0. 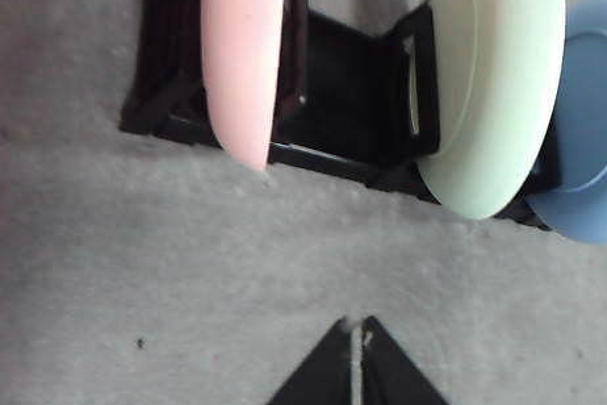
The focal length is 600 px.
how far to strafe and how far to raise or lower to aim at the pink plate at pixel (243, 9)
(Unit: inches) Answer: left: 1.6 inches, then up: 2.3 inches
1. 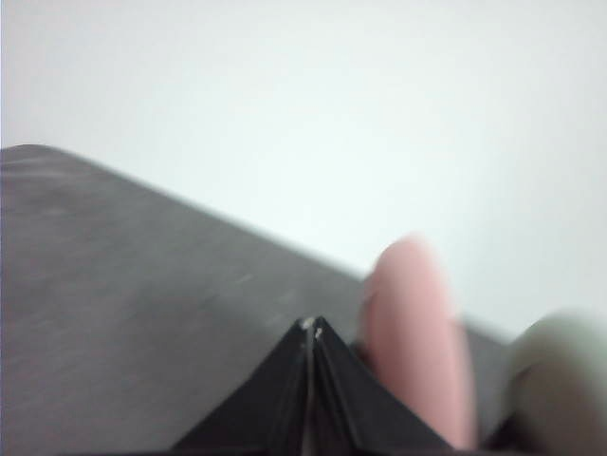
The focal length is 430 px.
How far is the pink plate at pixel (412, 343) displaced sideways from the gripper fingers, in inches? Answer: right: 2.2 inches
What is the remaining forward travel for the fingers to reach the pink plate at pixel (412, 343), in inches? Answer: 4.1 inches
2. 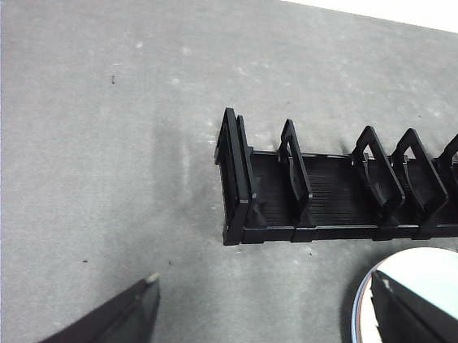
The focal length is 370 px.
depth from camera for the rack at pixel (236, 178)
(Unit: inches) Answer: 12.8 inches
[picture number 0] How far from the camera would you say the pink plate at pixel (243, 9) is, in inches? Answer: 8.5 inches
